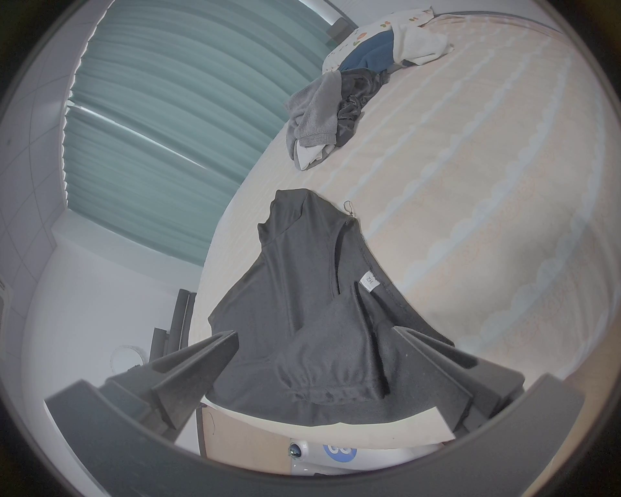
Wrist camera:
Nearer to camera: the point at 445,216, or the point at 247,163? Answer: point at 445,216
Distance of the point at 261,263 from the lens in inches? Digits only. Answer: 14.5
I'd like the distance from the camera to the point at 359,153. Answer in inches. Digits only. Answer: 10.4
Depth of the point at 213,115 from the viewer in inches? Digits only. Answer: 42.2
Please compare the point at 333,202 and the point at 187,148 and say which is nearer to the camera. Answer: point at 333,202
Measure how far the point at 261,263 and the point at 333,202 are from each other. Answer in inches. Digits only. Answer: 8.3
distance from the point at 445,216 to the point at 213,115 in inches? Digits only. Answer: 68.7
